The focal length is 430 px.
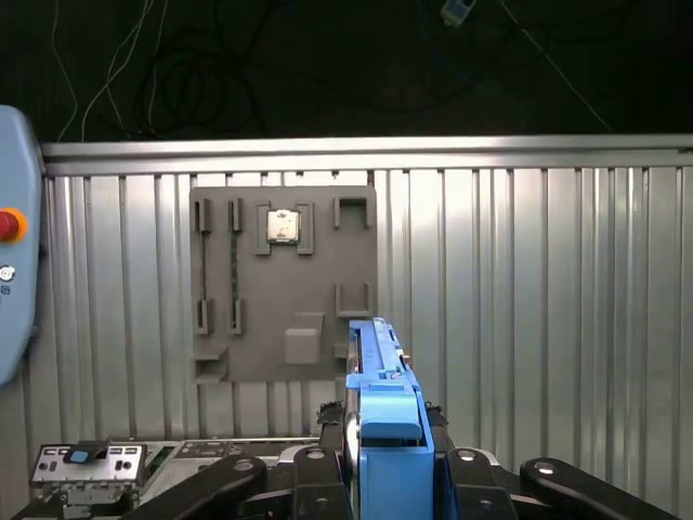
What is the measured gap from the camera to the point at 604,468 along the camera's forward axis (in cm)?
50.1

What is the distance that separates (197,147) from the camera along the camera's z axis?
47.1 centimetres

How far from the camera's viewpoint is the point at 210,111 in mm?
1255

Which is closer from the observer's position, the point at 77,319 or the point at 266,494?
the point at 266,494

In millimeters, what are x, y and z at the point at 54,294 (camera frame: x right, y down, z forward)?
(-328, 32, 476)

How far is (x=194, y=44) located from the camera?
4.083 ft

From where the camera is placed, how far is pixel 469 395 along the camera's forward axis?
1.618ft

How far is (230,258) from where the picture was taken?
454mm

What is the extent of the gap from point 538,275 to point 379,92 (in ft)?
3.07

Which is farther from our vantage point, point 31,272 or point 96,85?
point 96,85

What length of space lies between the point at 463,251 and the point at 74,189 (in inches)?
17.34

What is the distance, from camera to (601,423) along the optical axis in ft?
1.64

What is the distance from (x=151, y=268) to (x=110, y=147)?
139mm

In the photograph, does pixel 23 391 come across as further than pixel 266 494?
Yes

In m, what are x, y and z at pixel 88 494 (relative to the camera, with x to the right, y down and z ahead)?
(-0.219, 0.194, 0.359)

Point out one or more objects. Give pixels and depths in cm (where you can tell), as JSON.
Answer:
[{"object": "grey fixture plate", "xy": [284, 284], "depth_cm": 47.4}, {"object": "ribbed metal bench", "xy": [541, 304], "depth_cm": 49.0}, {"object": "disk", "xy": [379, 369]}]

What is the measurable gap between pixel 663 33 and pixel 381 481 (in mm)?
1679

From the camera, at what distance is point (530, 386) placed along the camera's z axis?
49.4cm
